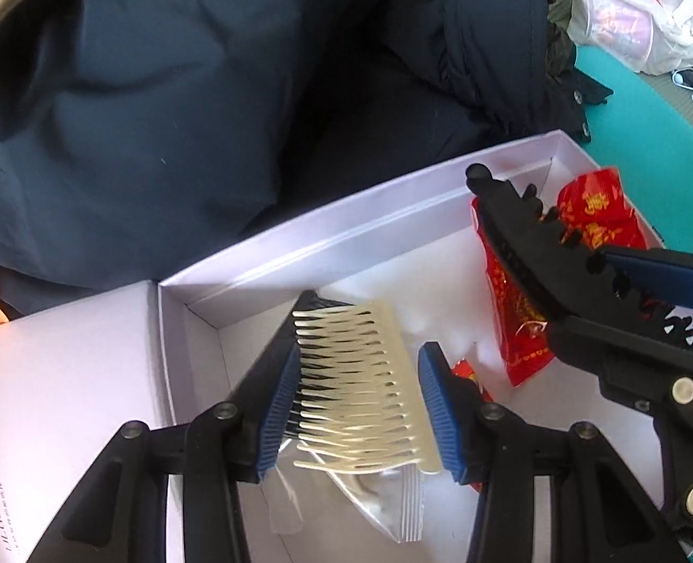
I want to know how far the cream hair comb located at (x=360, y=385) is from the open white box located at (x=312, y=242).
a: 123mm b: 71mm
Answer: b
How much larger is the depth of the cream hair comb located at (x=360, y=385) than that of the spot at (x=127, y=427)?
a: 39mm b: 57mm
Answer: b
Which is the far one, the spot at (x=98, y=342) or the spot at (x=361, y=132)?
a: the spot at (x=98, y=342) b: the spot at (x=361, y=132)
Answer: b
